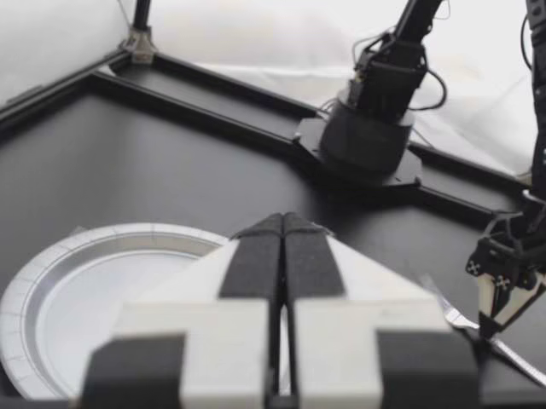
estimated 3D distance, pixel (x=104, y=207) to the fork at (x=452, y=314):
371 millimetres
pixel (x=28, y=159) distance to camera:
585 millimetres
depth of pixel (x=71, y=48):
742 millimetres
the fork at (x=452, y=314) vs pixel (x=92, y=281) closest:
pixel (x=92, y=281)
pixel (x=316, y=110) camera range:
898 millimetres
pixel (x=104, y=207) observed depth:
552 millimetres
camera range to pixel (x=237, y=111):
840 millimetres
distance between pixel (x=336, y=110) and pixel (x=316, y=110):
159 millimetres
